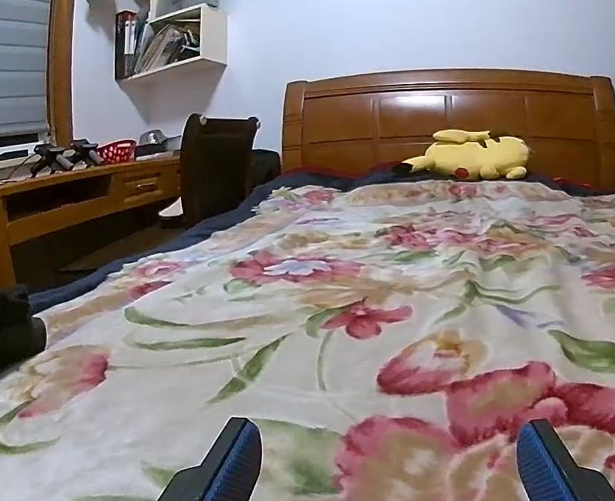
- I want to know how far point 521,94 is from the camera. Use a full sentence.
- In camera coordinates, point 521,94 has a depth of 5.1 ft.
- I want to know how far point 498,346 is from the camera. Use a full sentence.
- In camera coordinates, point 498,346 has a depth of 1.2 ft.
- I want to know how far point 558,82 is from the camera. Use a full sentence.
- In camera coordinates, point 558,82 has a depth of 4.9 ft.
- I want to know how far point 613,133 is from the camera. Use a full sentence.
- In camera coordinates, point 613,133 has a depth of 4.7 ft.
